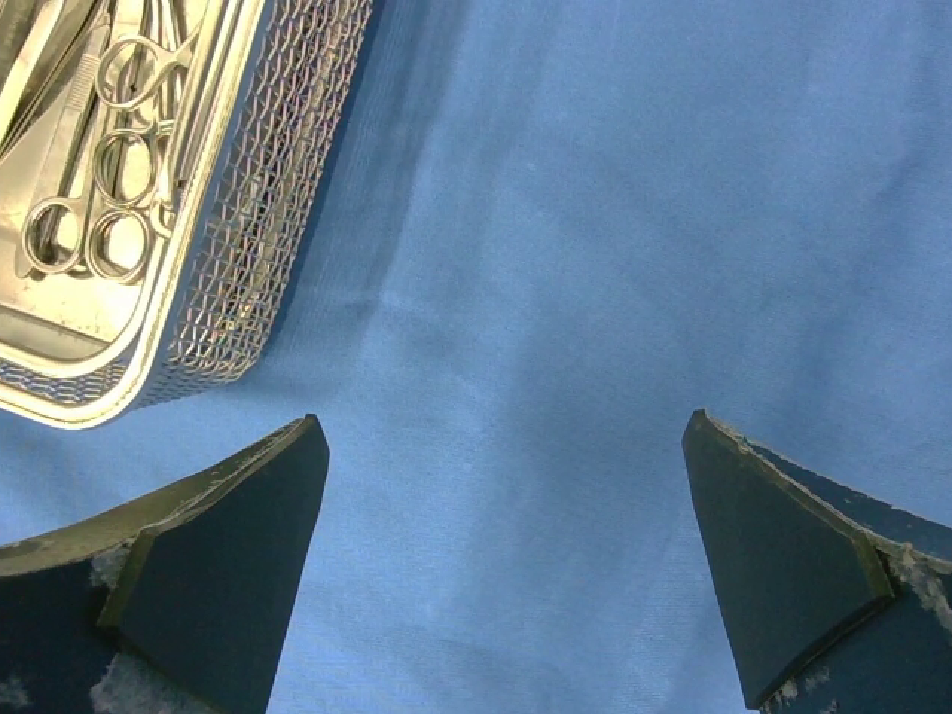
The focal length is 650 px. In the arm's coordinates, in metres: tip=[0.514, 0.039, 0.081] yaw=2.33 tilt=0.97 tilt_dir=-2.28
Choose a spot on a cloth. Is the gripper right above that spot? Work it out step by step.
Cloth: pixel (765, 211)
Going straight down, the gripper lands at: (536, 425)
Error right in the image ~ 0.075 m
Error up in the image ~ 0.068 m
Image right, in the arm's axes = (cos(yaw), sin(yaw)) = (cos(2.33), sin(2.33)) = (-0.688, 0.725)
Image up, in the arm's axes = (-sin(yaw), cos(yaw)) = (-0.725, -0.688)
Move = error right * image right + error up * image up = 0.075 * (-0.688, 0.725) + 0.068 * (-0.725, -0.688) = (-0.101, 0.008) m
Goal = tip + move = (0.514, 0.039) + (-0.101, 0.008) = (0.413, 0.047) m
Length of the move = sqrt((-0.101)**2 + 0.008**2) = 0.101 m
Lined up (within 0.02 m)? 0.101 >= 0.02, so no
